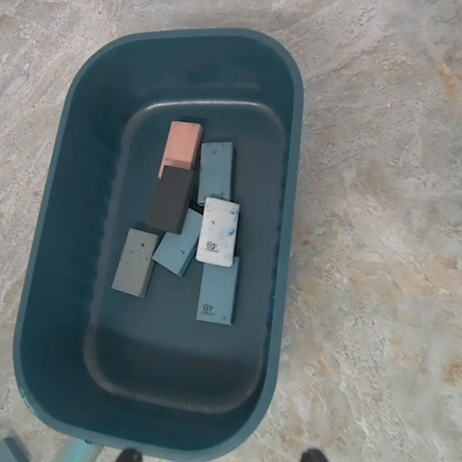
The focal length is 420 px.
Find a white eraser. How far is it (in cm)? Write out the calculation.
Pixel: (220, 218)
Edges: (213, 264), (224, 200)
Size in the image = √((224 − 213)² + (264 − 200)²) = 65 px
Actual size ≈ 4.5 cm
Distance from the camera = focal length × actual size / size in the image = 420 × 4.5 / 65 = 29.1 cm
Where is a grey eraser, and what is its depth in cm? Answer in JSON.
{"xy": [133, 270], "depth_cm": 30.7}
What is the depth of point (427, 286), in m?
0.27
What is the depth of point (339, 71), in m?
0.32
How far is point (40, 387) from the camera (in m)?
0.26
